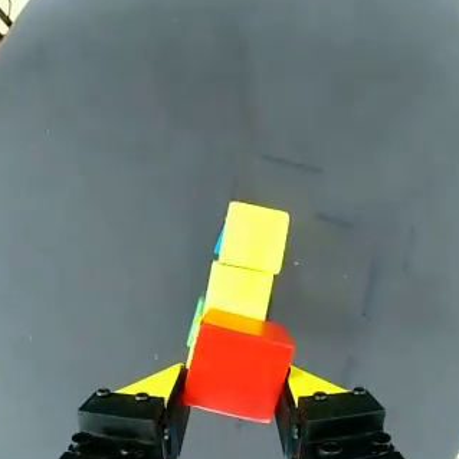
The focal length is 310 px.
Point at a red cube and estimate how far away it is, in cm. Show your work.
Location: (238, 366)
Edges: (191, 355), (285, 377)
Size in pixels = sqrt((285 - 191)^2 + (377 - 355)^2) = 97 px
Actual size: about 3.0 cm
Distance from the camera = focal length * actual size / size in pixels = 310 * 3.0 / 97 = 9.6 cm
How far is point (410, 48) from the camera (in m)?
0.240
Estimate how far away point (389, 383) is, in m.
0.241
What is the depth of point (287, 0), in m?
0.231
